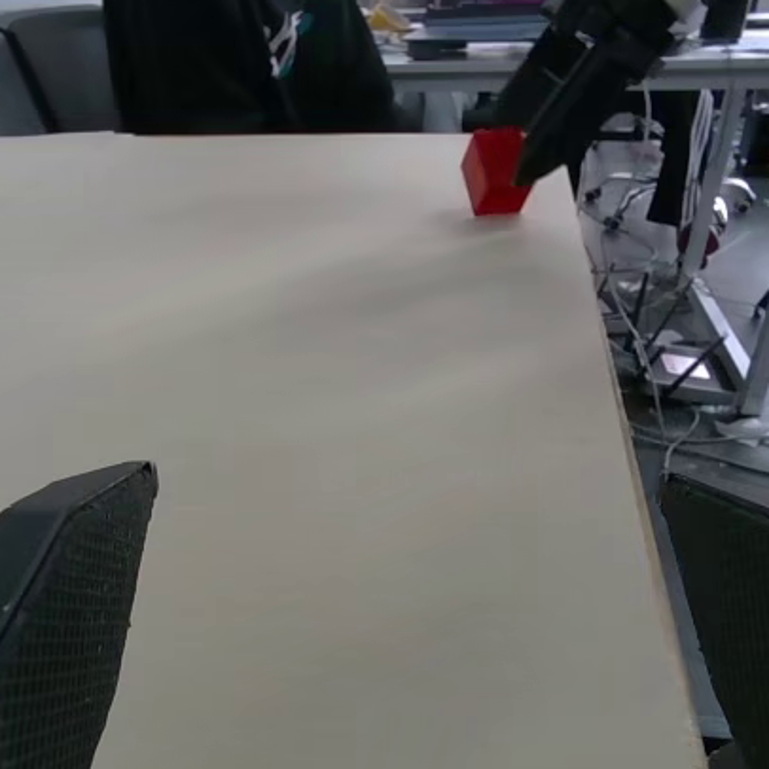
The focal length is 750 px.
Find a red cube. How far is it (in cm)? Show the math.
Position in the image: (493, 173)
Endpoints: (489, 130), (501, 214)
Size in pixels = sqrt((501 - 489)^2 + (214 - 130)^2) = 85 px
True size: about 4.8 cm
Distance = focal length * true size / size in pixels = 750 * 4.8 / 85 = 42.4 cm
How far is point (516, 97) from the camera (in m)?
0.435
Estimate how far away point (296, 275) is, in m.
0.399
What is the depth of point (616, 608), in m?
0.193
